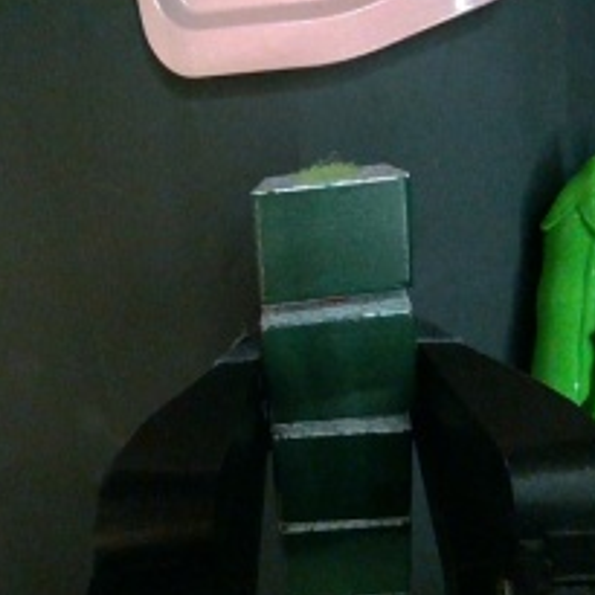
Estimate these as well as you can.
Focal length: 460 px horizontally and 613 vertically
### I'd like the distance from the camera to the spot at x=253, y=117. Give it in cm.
19.1 cm

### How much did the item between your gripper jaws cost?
Can't tell from the photo.

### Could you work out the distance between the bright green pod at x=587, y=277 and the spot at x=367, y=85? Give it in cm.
10.5 cm

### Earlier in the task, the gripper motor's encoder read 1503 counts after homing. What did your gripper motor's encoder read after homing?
1503 counts.

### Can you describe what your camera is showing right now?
My black gripper jaws are on either side of a dark green, stepped block-like object above a dark surface, with part of a pink dish or tray at the top and a bright green object at the right edge.

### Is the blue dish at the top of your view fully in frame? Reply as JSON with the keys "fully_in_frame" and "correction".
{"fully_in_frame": false, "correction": "The dish-like item at the top is pink, not blue, and it is cut off by the edge of the photo."}

